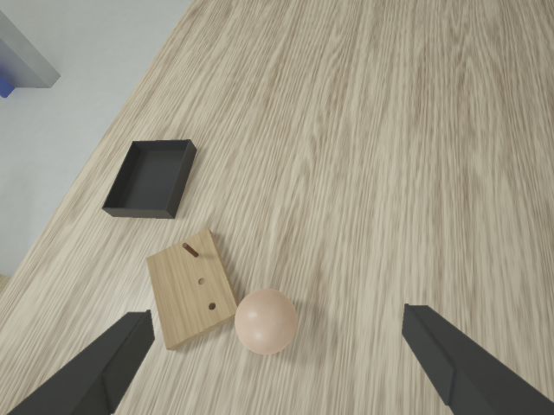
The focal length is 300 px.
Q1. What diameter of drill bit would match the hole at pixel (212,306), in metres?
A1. 0.009

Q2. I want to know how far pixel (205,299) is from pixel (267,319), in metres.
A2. 0.104

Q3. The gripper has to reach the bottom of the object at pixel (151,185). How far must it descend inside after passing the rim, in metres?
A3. 0.025

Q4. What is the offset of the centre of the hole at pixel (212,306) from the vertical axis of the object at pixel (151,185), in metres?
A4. 0.242

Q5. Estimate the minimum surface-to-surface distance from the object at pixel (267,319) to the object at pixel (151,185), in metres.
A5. 0.182

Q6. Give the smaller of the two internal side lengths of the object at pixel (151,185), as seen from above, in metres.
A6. 0.104

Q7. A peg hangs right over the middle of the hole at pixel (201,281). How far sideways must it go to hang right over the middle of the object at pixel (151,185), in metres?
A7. 0.207

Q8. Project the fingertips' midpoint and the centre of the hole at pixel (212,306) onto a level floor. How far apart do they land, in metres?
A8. 0.137

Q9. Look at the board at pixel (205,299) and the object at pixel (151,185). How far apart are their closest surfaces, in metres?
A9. 0.052

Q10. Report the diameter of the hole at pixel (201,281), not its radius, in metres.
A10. 0.009

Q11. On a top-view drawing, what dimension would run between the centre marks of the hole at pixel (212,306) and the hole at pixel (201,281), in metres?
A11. 0.035

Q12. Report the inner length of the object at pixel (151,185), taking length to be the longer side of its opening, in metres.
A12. 0.128

